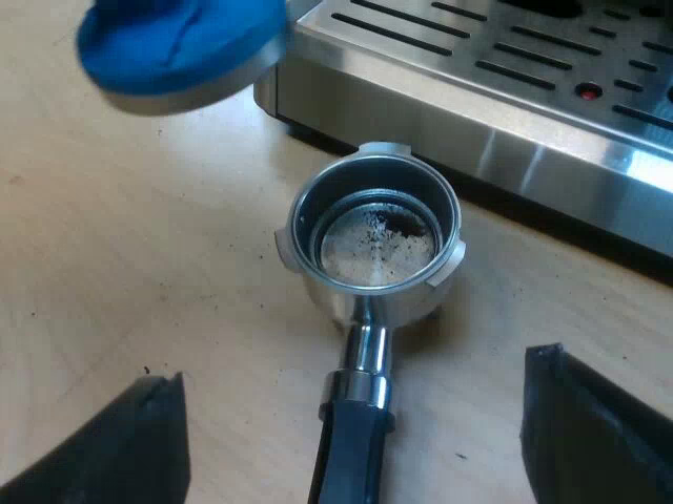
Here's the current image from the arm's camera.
- Can you tell if pixel 449,256 is closer to the camera than pixel 190,93? Yes or no?
- No.
- Next, the distance between pixel 194,192 and pixel 120,212.
- approx 3.8 cm
- Estimate depth: pixel 120,212.
- 32.6 cm from the camera.
- closer one? pixel 194,192 / pixel 205,68
- It's pixel 205,68.
